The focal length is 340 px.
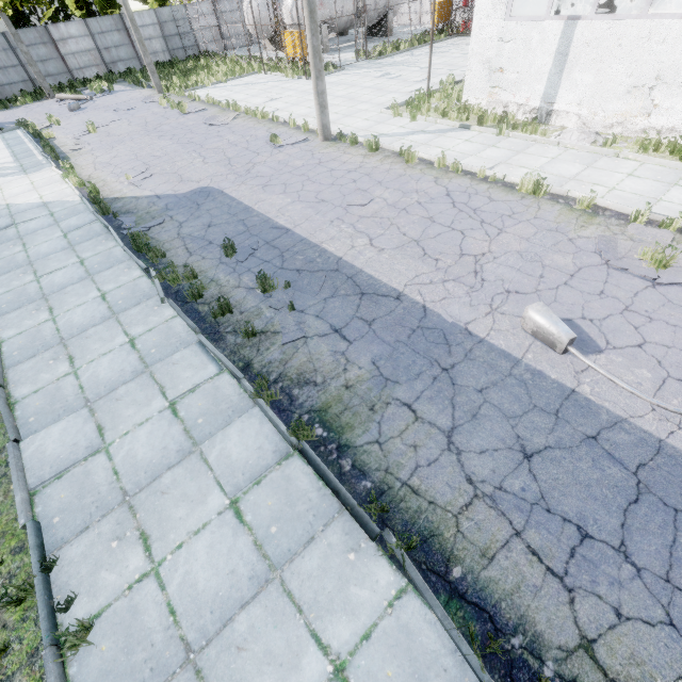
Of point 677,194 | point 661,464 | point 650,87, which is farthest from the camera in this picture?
point 650,87

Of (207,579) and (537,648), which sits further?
(207,579)

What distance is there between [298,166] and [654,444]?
457 inches

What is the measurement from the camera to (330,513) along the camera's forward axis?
4062 mm

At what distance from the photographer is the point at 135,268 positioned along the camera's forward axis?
820 centimetres

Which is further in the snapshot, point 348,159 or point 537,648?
point 348,159

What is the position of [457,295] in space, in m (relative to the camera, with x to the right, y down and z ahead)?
(2.21, -0.86, 6.45)

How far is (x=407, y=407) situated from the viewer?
4.93 m

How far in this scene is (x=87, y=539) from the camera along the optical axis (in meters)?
4.12

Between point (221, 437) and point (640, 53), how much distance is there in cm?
1464

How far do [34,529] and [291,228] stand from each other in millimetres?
7370

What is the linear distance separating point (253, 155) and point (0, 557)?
13.0m

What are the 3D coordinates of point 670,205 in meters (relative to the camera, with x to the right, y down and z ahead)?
(7.59, -3.13, 7.85)

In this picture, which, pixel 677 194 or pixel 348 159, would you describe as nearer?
pixel 677 194

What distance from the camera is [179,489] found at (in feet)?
14.5

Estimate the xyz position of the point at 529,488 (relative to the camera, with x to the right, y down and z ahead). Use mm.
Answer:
(2228, 1748, 4039)

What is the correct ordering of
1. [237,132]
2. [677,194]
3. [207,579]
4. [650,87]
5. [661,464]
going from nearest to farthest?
[207,579], [661,464], [677,194], [650,87], [237,132]

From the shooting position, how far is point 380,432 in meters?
4.71

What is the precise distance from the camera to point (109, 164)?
1369cm

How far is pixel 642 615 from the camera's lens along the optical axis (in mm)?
3197

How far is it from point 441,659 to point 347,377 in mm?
3353

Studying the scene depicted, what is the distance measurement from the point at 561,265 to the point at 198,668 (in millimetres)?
8128

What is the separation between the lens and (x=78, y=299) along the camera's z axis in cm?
753
